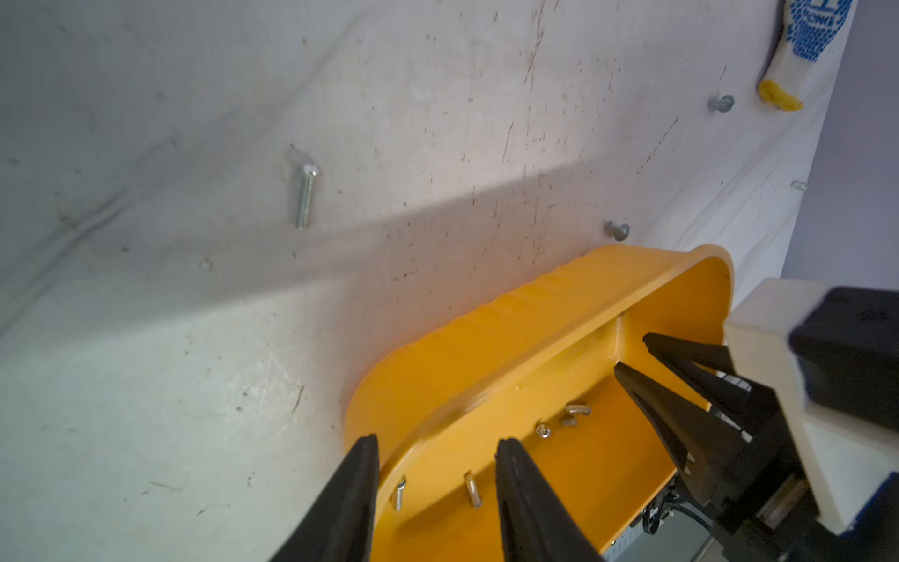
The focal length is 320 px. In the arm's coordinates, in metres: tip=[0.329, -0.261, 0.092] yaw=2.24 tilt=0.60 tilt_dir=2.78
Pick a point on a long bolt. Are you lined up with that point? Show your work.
Long bolt: pixel (475, 498)
Where the gripper would land, going straight down: (420, 428)
Gap right in the picture ≈ 0.064 m
Gap up in the picture ≈ -0.100 m
Picture right, in the arm's axes = (cos(yaw), sin(yaw)) = (cos(2.24), sin(2.24)) = (-0.620, 0.784)
Picture up, in the arm's axes = (-sin(yaw), cos(yaw)) = (-0.784, -0.620)
Move = gap right × picture right + gap up × picture up = 0.064 × (-0.620, 0.784) + (-0.100) × (-0.784, -0.620) = (0.039, 0.112) m
Goal = tip + move = (0.329, -0.261) + (0.039, 0.112) = (0.368, -0.149) m
Length of the move = √(0.039² + 0.112²) = 0.119 m
Lined up (within 0.02 m)? 0.119 ≥ 0.02, so no
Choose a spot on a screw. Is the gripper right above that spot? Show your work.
Screw: pixel (310, 172)
Where the gripper would land, going straight down: (420, 428)
Gap right in the picture ≈ -0.023 m
Gap up in the picture ≈ 0.082 m
Picture right, in the arm's axes = (cos(yaw), sin(yaw)) = (cos(2.24), sin(2.24)) = (-0.620, 0.784)
Picture up, in the arm's axes = (-sin(yaw), cos(yaw)) = (-0.784, -0.620)
Move = gap right × picture right + gap up × picture up = -0.023 × (-0.620, 0.784) + 0.082 × (-0.784, -0.620) = (-0.050, -0.069) m
Goal = tip + move = (0.329, -0.261) + (-0.050, -0.069) = (0.279, -0.330) m
Length of the move = √((-0.050)² + (-0.069)²) = 0.085 m
Lined up (within 0.02 m)? 0.085 ≥ 0.02, so no
